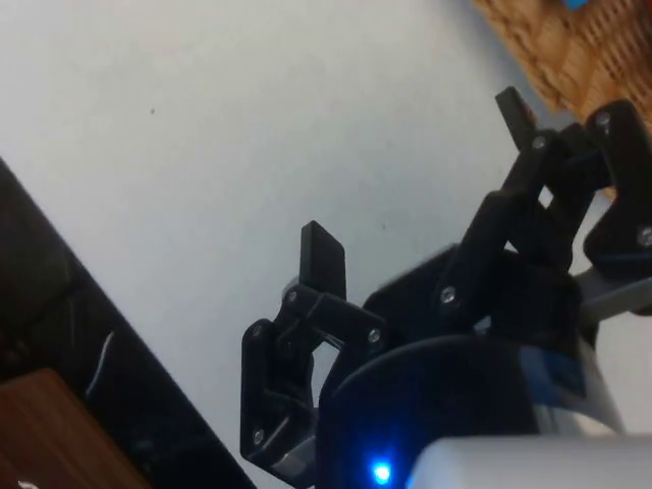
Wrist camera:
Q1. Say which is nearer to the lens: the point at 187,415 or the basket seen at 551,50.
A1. Pretty sure it's the basket seen at 551,50.

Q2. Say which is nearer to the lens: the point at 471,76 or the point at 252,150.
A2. Pretty sure it's the point at 471,76.

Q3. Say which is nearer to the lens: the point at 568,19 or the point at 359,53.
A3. Pretty sure it's the point at 568,19.

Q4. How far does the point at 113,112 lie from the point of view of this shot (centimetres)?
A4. Depth: 50.1 centimetres.

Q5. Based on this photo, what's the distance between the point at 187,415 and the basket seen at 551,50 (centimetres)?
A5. Just about 57.9 centimetres.

